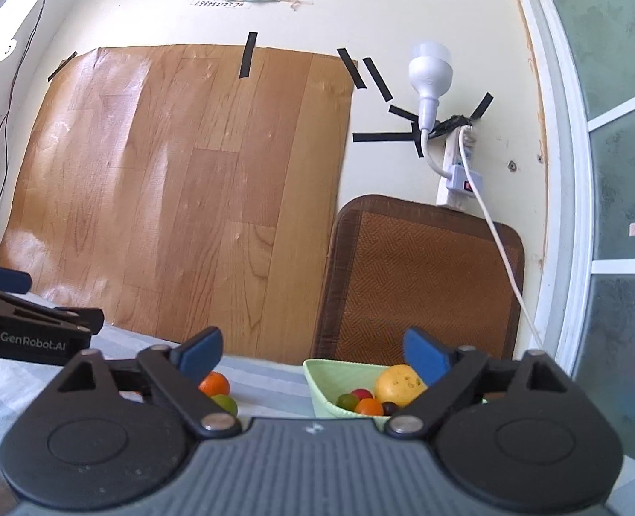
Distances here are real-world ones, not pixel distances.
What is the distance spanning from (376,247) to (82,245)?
556 millimetres

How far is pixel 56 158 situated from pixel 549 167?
42.65 inches

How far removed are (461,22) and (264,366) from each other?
869 millimetres

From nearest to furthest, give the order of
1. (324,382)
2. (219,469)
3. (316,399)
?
(219,469) → (316,399) → (324,382)

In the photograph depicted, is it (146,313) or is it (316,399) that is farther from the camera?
(146,313)

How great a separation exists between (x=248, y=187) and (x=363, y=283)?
0.247m

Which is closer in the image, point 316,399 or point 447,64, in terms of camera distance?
point 316,399

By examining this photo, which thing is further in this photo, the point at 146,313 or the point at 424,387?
the point at 146,313

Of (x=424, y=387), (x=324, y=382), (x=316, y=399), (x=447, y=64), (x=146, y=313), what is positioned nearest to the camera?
(x=316, y=399)

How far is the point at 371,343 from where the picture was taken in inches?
19.79

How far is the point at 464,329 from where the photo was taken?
0.508m

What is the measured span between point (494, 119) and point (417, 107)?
183mm

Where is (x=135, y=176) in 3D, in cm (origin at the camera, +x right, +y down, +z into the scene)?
(-34.0, -15.2, 51.2)

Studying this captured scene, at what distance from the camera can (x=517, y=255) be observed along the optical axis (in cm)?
52.1

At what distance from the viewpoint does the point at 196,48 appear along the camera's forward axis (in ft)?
1.706

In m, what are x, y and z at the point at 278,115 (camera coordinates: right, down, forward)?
(-0.068, -0.251, 0.522)

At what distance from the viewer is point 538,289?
538mm

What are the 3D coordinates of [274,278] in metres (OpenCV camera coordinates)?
(-0.070, 0.033, 0.513)

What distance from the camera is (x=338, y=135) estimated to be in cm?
52.9

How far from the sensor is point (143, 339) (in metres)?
0.454

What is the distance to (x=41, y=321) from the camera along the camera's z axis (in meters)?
0.102

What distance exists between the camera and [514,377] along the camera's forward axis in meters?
0.067

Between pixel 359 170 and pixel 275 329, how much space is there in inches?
11.93
